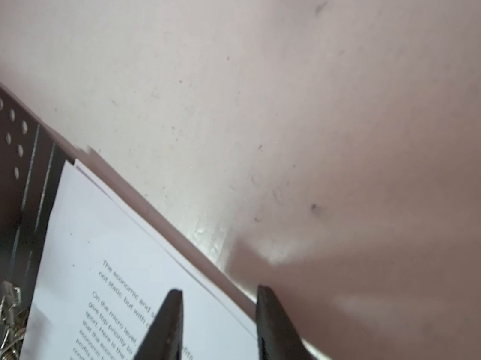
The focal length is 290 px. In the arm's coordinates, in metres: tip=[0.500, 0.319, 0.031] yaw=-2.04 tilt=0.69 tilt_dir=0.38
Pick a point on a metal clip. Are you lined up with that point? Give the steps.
Metal clip: pixel (13, 318)
Spot straight below the gripper: (233, 285)
Gap right in the image: about -0.162 m
Gap up in the image: about -0.062 m
Image right, in the arm's axes = (cos(yaw), sin(yaw)) = (cos(-2.04), sin(-2.04)) = (-0.452, -0.892)
Image up, in the arm's axes = (-sin(yaw), cos(yaw)) = (0.892, -0.452)
Move = gap right * image right + gap up * image up = -0.162 * (-0.452, -0.892) + (-0.062) * (0.892, -0.452) = (0.018, 0.173) m
Target = tip + move = (0.500, 0.319) + (0.018, 0.173) = (0.518, 0.492) m
Distance to move = sqrt(0.018^2 + 0.173^2) = 0.174 m
Lined up (within 0.02 m)? 0.174 >= 0.02, so no
